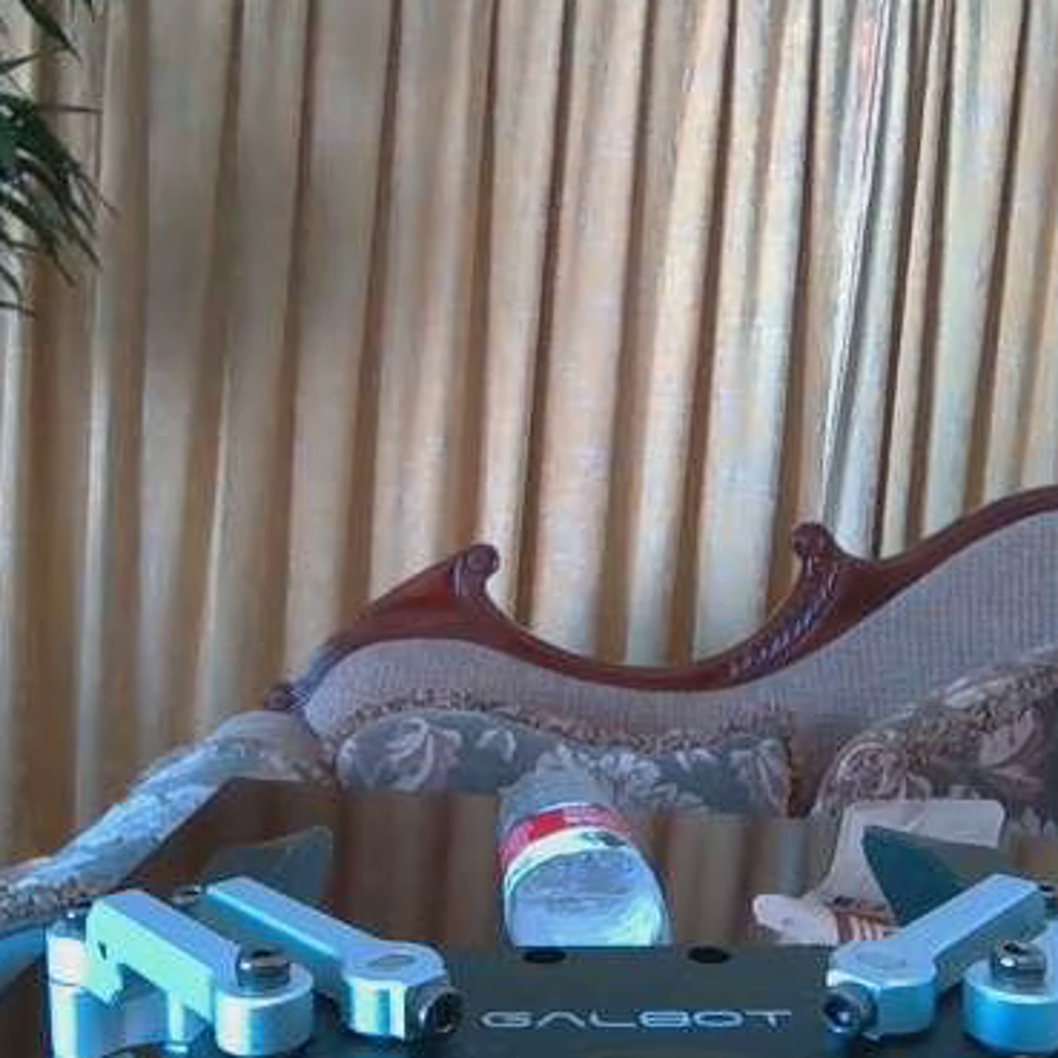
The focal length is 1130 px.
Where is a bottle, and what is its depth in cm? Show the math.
Location: (580, 887)
Endpoints: (500, 857), (640, 857)
Size in pixels = 640 − 500 = 140 px
Actual size ≈ 6.3 cm
Distance from the camera = focal length × actual size / size in pixels = 1130 × 6.3 / 140 = 50.9 cm
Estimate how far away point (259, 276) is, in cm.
237.6
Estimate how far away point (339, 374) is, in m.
2.40
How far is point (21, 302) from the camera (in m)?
2.29
